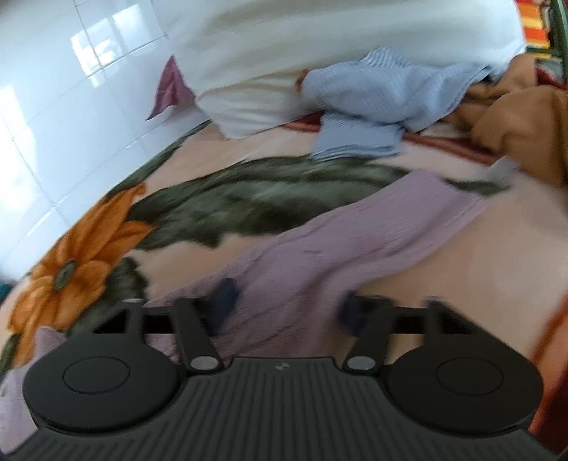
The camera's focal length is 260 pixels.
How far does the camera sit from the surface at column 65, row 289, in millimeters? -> It's about 346 mm away.
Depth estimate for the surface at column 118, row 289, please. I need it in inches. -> Depth: 9.1 in.
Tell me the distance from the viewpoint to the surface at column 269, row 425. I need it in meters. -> The camera is 0.038 m from the surface at column 269, row 425.
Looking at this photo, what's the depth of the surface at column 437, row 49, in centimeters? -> 28.5 cm.
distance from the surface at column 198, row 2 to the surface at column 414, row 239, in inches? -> I get 17.5 in.
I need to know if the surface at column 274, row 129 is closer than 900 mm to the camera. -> yes
